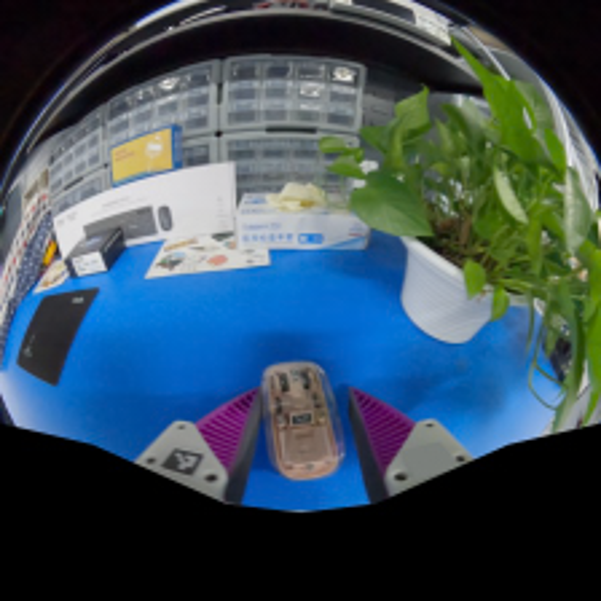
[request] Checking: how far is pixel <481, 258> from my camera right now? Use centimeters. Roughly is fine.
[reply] 18 cm
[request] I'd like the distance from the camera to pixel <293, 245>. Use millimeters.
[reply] 387 mm
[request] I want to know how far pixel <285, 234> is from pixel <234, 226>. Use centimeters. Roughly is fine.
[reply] 12 cm
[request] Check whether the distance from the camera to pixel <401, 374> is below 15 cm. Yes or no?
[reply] no
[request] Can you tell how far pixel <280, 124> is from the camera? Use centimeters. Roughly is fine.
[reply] 36 cm
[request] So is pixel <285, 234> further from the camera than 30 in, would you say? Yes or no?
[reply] no
